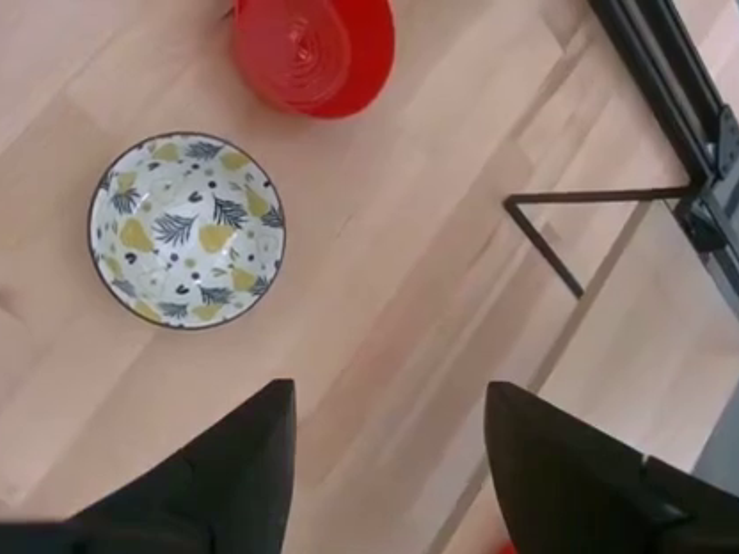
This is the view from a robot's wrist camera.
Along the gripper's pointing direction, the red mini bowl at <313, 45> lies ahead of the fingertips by 0.378 meters.
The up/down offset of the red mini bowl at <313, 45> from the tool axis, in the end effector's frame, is 0.098 meters up.
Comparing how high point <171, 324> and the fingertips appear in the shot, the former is higher.
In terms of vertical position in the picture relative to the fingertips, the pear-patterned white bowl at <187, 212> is further up.
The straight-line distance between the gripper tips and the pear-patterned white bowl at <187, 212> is 0.319 meters.
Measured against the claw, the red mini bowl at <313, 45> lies left.
